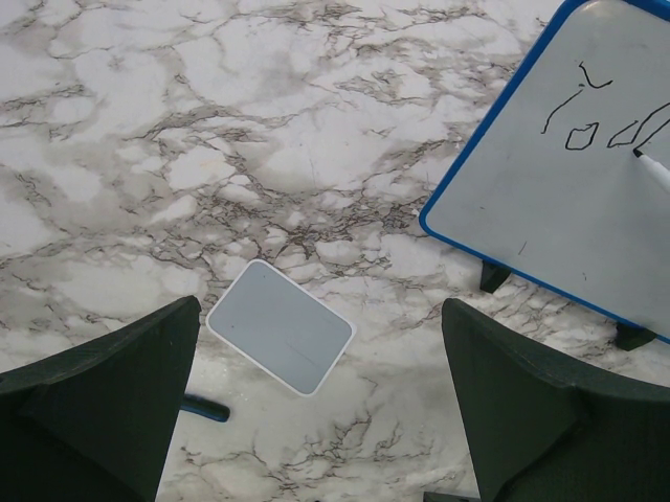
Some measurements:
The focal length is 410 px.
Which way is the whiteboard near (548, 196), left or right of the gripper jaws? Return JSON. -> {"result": "right"}
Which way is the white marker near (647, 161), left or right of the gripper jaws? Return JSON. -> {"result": "right"}
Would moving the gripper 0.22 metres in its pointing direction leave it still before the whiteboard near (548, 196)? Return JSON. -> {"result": false}
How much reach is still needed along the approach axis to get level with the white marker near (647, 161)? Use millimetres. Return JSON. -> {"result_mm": 118}
